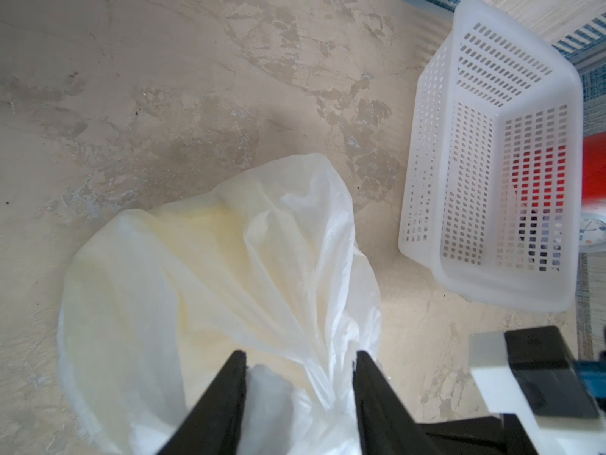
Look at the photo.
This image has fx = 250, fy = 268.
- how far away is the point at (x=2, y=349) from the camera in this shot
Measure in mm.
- About 238 millimetres.
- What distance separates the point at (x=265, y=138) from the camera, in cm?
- About 32.7 centimetres.
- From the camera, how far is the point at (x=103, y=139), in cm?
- About 27.0 centimetres.
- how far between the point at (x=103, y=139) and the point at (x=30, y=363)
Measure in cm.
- About 21.6 centimetres.
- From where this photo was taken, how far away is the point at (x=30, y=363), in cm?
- About 24.4 centimetres.
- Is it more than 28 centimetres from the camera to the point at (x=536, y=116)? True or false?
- True.
